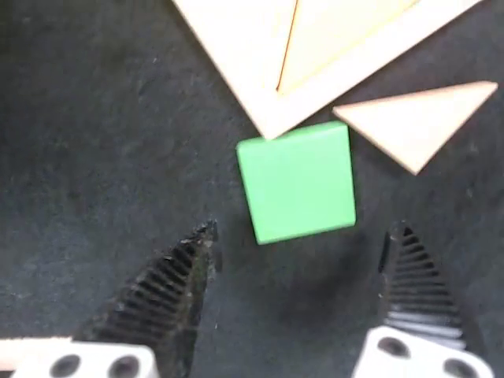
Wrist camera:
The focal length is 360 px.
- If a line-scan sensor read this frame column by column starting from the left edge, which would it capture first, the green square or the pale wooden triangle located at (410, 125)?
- the green square
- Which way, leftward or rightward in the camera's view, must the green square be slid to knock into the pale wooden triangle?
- rightward
